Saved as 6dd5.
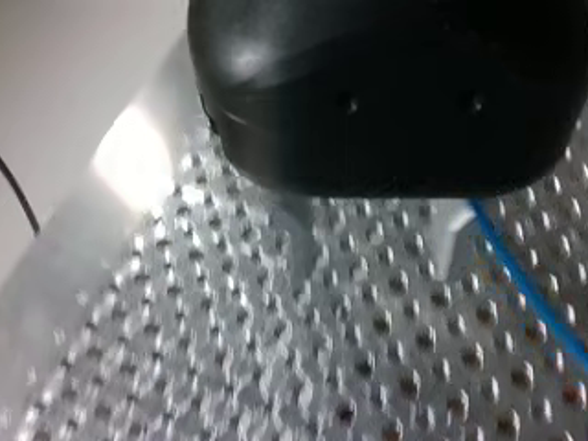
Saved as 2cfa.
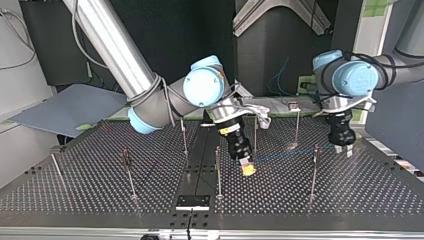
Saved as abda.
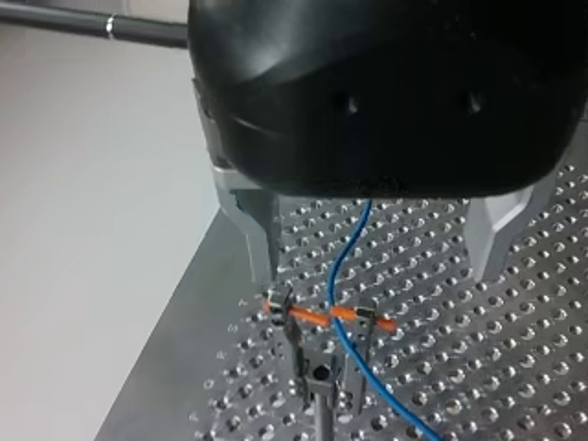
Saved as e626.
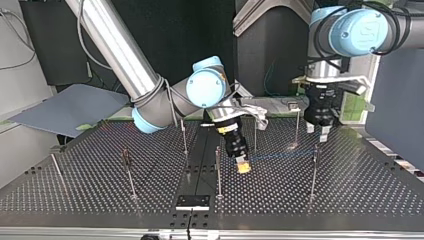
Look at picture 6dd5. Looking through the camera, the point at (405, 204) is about two hundred seventy-two millimetres away.
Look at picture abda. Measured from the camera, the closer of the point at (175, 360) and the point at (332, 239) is the point at (175, 360).
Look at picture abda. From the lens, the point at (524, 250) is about three hundred ninety-three millimetres away.
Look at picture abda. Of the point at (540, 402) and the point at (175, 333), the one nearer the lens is the point at (540, 402).
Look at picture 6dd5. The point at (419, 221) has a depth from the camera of two hundred sixty-six millimetres.
